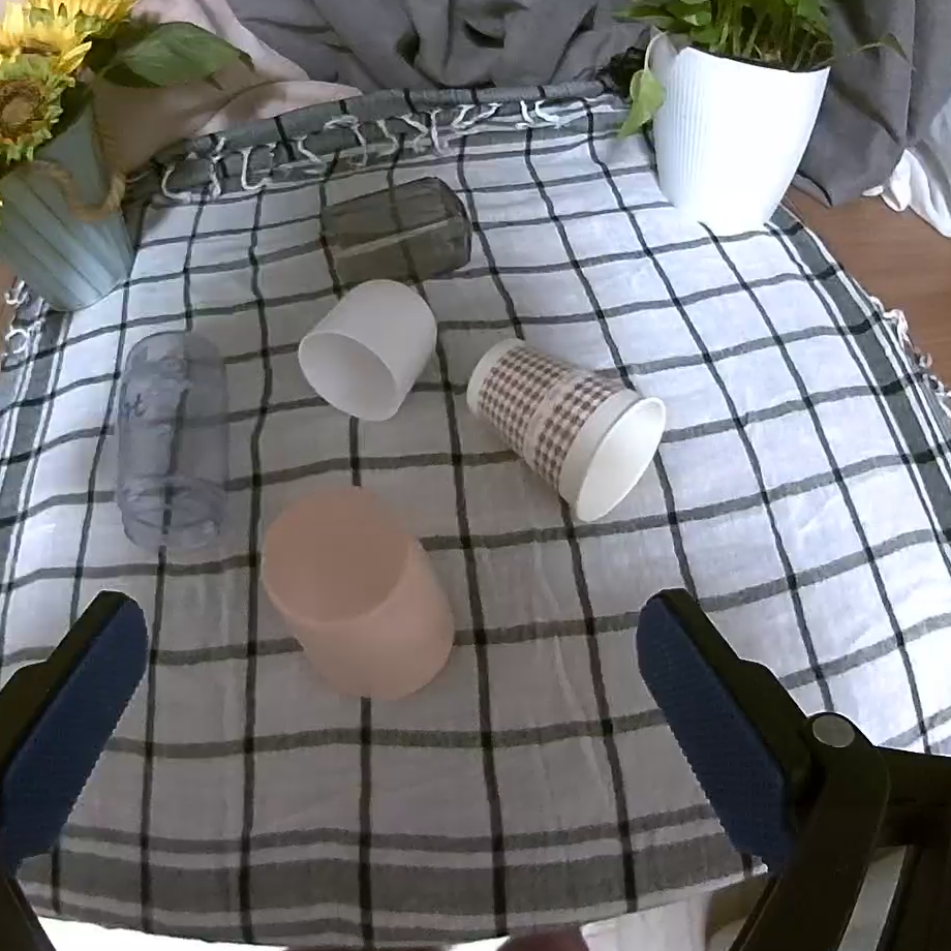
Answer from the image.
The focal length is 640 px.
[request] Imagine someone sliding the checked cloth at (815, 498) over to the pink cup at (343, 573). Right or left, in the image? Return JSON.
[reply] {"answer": "left"}
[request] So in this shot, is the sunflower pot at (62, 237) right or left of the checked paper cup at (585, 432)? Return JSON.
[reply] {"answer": "left"}
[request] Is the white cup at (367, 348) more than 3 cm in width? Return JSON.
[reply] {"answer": true}
